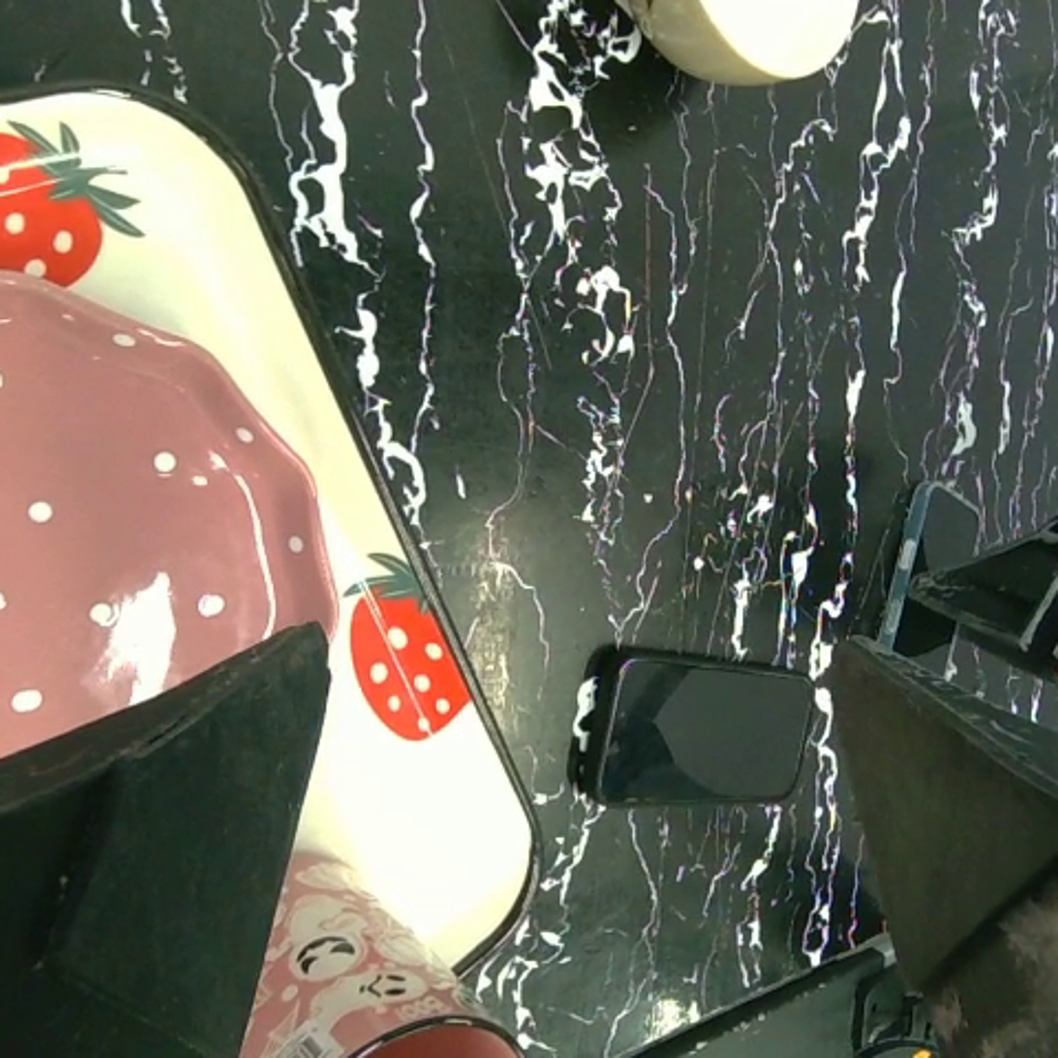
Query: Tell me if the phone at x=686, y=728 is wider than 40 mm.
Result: Yes.
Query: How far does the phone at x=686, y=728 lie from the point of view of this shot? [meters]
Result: 0.434 m.
